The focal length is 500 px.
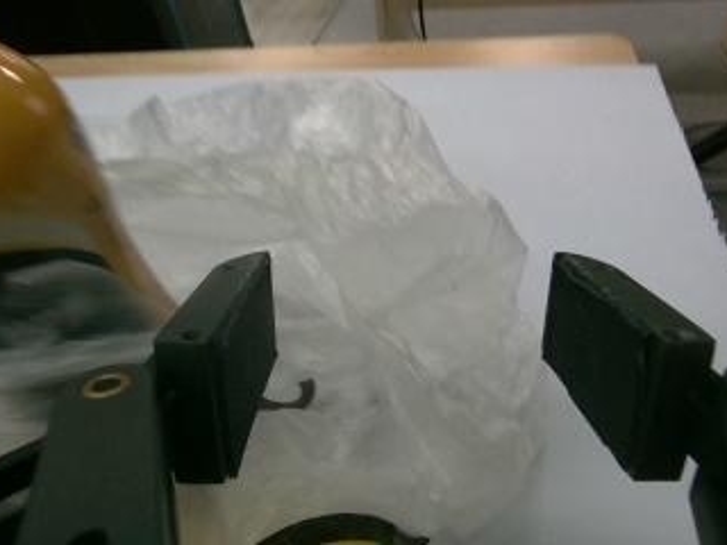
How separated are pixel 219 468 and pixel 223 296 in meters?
0.027

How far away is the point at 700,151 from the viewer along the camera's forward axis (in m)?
1.207

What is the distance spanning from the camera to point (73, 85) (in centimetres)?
43.5

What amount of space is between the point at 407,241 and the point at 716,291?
0.128 m

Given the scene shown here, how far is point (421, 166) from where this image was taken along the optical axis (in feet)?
0.829

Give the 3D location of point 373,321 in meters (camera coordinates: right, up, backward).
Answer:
(0.004, -0.019, -0.194)

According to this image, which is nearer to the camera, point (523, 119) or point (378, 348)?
point (378, 348)

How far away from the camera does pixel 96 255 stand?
12.2 cm

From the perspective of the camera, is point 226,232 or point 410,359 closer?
point 410,359

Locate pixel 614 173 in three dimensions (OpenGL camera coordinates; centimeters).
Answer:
(13.2, 5.2, -25.2)

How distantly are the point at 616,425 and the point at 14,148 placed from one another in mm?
121

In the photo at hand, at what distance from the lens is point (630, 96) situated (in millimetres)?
304

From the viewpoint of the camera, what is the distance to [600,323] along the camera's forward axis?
0.082 meters

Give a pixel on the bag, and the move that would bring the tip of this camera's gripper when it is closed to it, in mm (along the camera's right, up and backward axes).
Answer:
[380,228], offset (-5, 27, -114)

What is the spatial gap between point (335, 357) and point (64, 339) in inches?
3.57

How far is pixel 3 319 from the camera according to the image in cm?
11.0

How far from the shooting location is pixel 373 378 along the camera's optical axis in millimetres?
177

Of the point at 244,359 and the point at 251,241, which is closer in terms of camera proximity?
the point at 244,359
